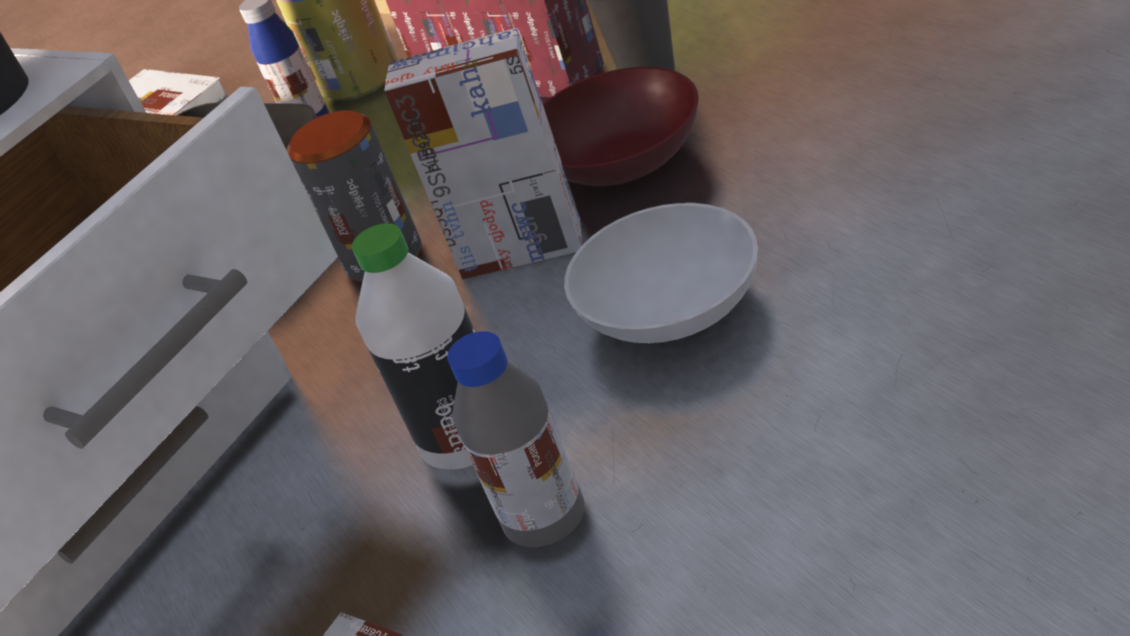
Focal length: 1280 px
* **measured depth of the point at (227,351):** 71.5 cm
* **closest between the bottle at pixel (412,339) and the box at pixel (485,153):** the bottle
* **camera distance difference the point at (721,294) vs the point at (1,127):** 13.5 cm
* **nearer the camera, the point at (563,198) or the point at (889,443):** the point at (889,443)
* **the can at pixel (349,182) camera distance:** 94.1 cm
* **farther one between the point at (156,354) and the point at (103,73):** the point at (103,73)
